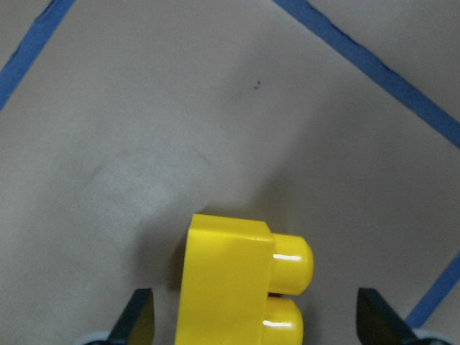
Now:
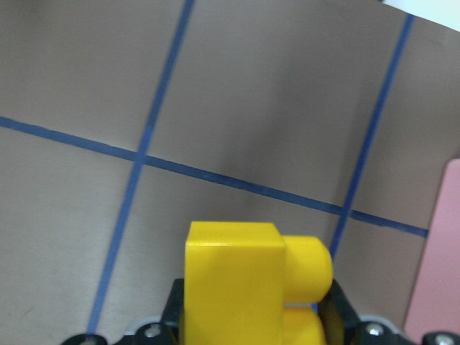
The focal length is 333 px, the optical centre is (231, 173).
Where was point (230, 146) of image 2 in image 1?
out of view
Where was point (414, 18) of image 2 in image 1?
out of view
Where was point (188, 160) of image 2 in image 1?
out of view
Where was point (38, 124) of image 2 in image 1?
[374, 47]
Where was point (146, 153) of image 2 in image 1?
out of view
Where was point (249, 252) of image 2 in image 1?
moved
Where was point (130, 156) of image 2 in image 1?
out of view
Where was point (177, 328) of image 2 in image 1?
on the gripper
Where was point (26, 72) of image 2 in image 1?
out of view
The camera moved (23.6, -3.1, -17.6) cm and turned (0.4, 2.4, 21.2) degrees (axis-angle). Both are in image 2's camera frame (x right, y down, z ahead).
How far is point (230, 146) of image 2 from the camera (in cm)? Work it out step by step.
Match in image 1: out of view, so can't triangulate
Depth by eye ~ 36.7 cm
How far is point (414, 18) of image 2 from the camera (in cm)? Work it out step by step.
Match in image 1: out of view, so can't triangulate
Depth by eye ~ 38.2 cm
